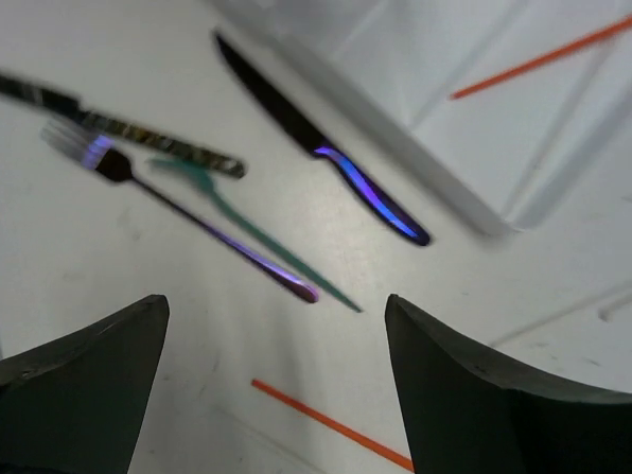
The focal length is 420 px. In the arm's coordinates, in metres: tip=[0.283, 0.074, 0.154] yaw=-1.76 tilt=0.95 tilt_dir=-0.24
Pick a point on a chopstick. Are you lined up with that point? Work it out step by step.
Chopstick: pixel (607, 32)
Going straight down, the gripper lands at: (269, 296)
Error right in the picture ≈ 0.248 m
Error up in the picture ≈ 0.196 m
Picture right, in the arm's axes = (cos(yaw), sin(yaw)) = (cos(-1.76), sin(-1.76)) = (-0.188, -0.982)
Picture up, in the arm's axes = (-sin(yaw), cos(yaw)) = (0.982, -0.188)
Move = error right · picture right + error up · picture up = 0.248 · (-0.188, -0.982) + 0.196 · (0.982, -0.188) = (0.146, -0.280) m
Target = tip + move = (0.283, 0.074) + (0.146, -0.280) = (0.429, -0.206) m
Length of the move = √(0.146² + (-0.280)²) = 0.316 m
Lined up (within 0.02 m)? 0.316 ≥ 0.02, so no
